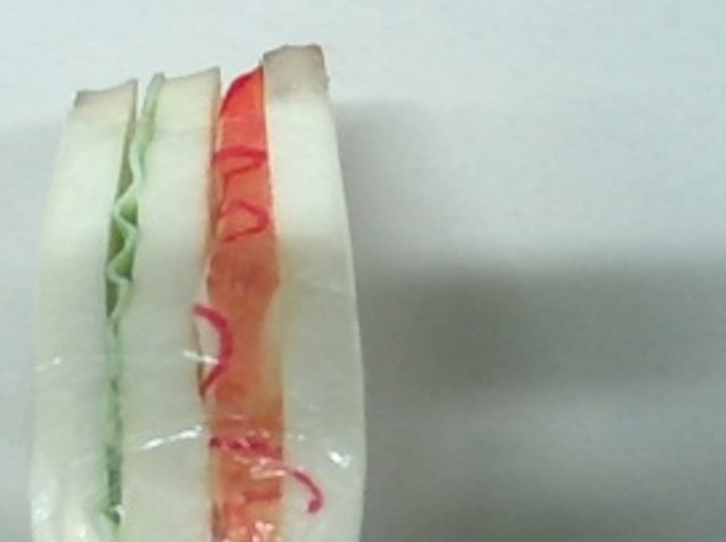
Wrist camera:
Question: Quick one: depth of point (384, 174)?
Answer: ~0.240 m

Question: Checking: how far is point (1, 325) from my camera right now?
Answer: ~0.241 m

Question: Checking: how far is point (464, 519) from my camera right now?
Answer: ~0.256 m

